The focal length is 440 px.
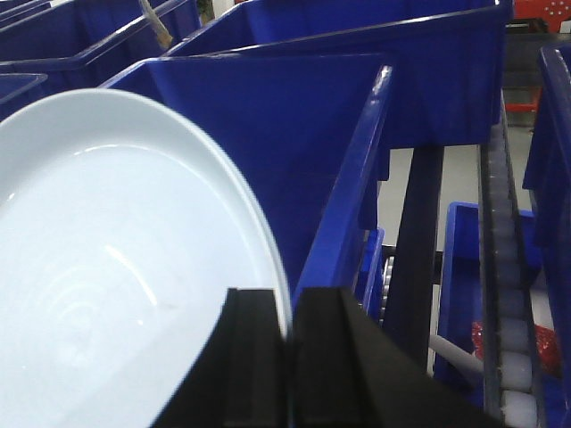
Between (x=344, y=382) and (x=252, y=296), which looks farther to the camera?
(x=252, y=296)

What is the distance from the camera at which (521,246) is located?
480 mm

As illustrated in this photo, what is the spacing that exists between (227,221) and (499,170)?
0.551 m

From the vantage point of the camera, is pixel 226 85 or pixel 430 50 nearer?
pixel 430 50

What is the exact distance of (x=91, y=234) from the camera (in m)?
0.171

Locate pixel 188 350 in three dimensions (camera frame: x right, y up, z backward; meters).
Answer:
(-0.033, -0.051, -0.150)

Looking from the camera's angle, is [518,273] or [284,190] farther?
[284,190]

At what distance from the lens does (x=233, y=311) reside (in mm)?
104

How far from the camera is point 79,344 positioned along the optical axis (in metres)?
0.162

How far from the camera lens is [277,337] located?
0.095 meters

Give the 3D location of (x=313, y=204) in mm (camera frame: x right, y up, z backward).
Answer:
(37, -7, -575)

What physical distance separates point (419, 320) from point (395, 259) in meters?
0.080

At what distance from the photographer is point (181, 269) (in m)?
0.157

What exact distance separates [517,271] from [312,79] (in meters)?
0.318

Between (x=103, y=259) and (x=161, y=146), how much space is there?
50 millimetres

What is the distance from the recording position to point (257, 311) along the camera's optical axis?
0.338ft

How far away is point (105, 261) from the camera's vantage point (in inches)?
6.60

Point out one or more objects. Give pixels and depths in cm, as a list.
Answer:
- pale blue-white glossy round plate (115, 267): 16.6 cm
